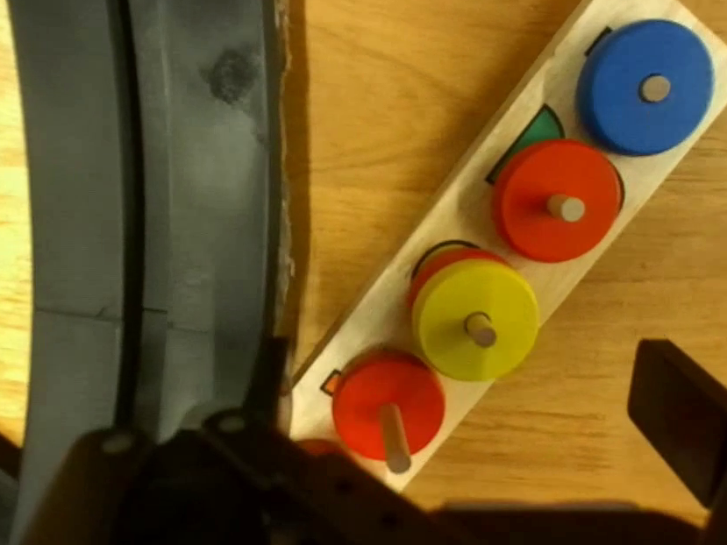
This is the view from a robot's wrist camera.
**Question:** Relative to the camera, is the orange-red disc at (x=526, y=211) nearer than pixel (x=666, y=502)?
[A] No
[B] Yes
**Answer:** [B] Yes

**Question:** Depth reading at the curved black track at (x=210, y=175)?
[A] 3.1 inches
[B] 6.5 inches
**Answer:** [B] 6.5 inches

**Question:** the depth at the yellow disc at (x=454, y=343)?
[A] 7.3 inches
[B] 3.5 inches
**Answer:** [A] 7.3 inches

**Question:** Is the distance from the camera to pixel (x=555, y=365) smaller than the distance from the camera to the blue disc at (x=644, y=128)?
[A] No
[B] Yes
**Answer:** [A] No

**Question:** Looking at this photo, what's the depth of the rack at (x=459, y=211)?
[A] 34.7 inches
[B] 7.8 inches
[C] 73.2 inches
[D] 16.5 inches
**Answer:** [B] 7.8 inches

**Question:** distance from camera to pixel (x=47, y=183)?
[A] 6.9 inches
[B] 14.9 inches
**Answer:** [A] 6.9 inches

